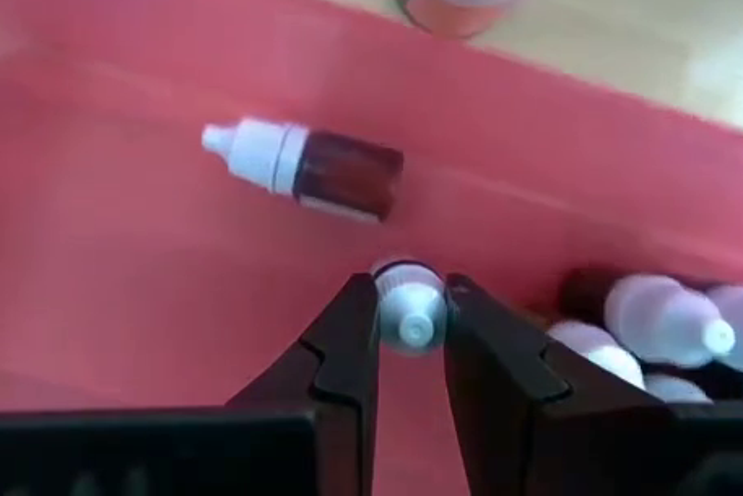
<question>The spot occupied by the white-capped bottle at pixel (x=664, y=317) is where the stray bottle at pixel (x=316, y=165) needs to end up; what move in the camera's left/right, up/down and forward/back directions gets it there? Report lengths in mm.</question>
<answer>right: 71 mm, down: 32 mm and back: 21 mm</answer>
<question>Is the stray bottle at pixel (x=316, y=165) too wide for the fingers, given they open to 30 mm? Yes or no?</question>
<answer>no</answer>
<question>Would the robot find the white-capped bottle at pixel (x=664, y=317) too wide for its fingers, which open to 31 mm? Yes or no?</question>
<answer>no</answer>
